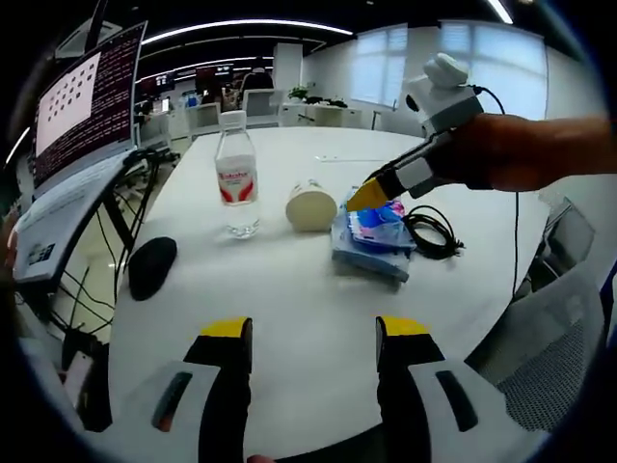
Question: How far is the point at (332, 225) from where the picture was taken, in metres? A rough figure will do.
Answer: 0.31 metres.

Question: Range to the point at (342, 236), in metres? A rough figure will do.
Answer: 0.29 metres.

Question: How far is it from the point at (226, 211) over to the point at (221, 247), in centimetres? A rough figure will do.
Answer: 5 centimetres.

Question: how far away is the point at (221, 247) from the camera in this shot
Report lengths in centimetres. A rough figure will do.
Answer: 27 centimetres.

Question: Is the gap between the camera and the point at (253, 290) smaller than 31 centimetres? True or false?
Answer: True.

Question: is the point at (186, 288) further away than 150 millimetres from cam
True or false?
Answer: True.

